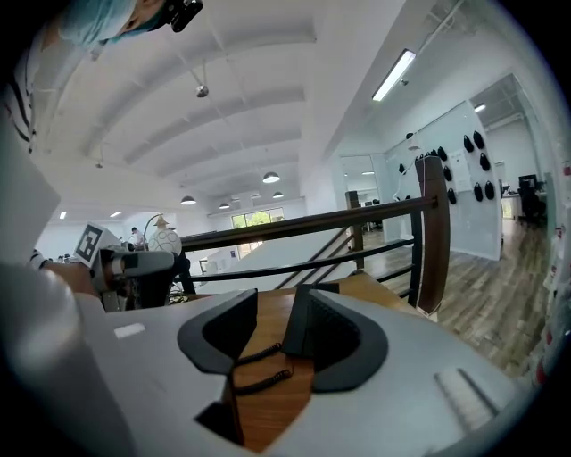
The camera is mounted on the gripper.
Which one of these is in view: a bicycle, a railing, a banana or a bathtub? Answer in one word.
Railing
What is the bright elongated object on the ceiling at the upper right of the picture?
It is a rectangular ceiling light that is switched on.
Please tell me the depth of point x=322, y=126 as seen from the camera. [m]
Looks like 2.16m.
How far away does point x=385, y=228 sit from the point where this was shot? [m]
It's about 3.07m away.
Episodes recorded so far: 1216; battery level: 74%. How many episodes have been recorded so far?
So far, 1216 episodes have been recorded.
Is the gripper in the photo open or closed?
The gripper is open, with a gap between its two black fingers.
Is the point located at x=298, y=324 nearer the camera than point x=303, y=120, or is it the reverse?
The point located at x=298, y=324 is the nearer one.
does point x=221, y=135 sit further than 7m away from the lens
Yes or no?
No
